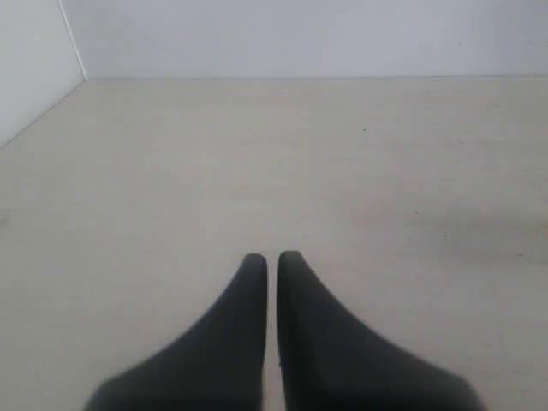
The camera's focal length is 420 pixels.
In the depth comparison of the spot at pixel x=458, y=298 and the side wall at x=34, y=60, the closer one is the spot at pixel x=458, y=298.
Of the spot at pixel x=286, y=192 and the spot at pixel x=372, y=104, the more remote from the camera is the spot at pixel x=372, y=104.
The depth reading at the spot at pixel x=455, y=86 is 23.2 in.
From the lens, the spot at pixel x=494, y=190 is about 15.7 in away.
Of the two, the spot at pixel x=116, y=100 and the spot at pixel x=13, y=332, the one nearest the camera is the spot at pixel x=13, y=332.
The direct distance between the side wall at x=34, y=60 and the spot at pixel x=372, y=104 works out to 18.7 in.
